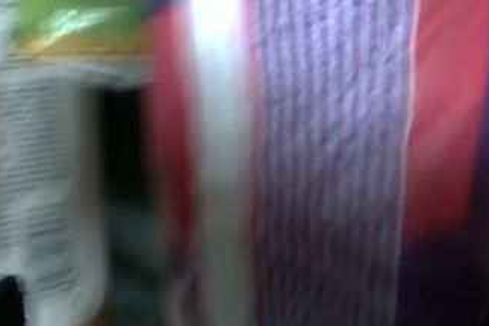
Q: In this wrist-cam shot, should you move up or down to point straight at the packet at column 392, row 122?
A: Up.
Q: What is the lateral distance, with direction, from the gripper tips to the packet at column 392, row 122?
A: Right 2.0 cm.
